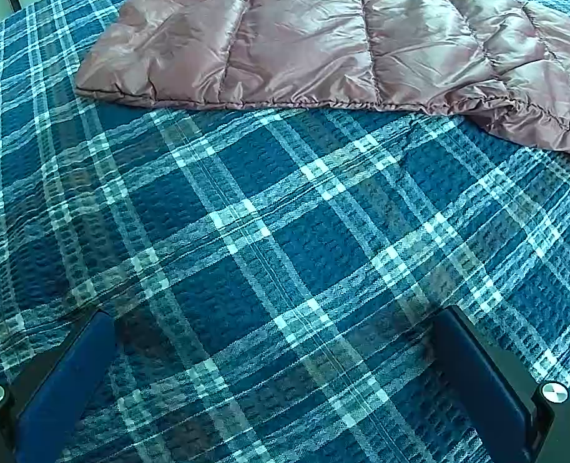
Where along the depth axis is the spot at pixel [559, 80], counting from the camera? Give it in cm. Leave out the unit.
14.5

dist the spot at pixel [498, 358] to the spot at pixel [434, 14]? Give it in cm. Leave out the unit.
17.6

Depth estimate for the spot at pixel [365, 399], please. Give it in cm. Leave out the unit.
9.5

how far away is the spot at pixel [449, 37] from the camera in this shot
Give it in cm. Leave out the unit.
15.7

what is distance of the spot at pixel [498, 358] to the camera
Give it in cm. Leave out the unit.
8.1

